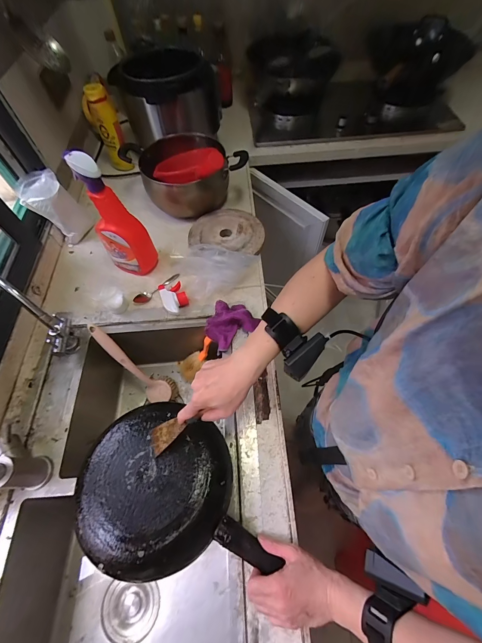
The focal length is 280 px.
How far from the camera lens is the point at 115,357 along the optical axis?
2.187 ft

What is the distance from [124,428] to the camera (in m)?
0.497

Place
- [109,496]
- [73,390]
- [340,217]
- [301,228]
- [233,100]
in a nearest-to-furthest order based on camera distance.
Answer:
1. [109,496]
2. [73,390]
3. [301,228]
4. [233,100]
5. [340,217]

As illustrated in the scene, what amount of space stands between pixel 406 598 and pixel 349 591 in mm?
67

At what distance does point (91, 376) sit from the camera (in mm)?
756

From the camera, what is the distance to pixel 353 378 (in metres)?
0.308

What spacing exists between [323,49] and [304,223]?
77.7 cm

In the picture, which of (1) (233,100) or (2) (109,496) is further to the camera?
(1) (233,100)

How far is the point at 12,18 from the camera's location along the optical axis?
0.605 m

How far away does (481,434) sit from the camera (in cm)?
19.2

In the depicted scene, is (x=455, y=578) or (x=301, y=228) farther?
(x=301, y=228)

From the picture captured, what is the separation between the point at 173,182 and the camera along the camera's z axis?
2.487 feet

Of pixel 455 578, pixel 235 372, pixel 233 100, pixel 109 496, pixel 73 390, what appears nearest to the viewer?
pixel 455 578

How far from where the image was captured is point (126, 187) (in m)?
0.956

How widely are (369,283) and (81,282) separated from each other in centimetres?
70.1

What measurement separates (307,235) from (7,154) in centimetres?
91.1

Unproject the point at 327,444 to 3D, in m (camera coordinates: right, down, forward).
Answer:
(0.134, 0.190, 0.433)

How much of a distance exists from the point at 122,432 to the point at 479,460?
0.488m

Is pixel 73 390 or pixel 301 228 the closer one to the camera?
pixel 73 390

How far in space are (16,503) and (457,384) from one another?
2.225ft

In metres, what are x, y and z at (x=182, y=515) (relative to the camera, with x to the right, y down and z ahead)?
(-0.086, 0.283, 0.408)

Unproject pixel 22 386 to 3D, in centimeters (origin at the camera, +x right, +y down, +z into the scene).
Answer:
(-46.4, 13.8, 59.5)

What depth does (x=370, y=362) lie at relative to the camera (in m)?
0.280
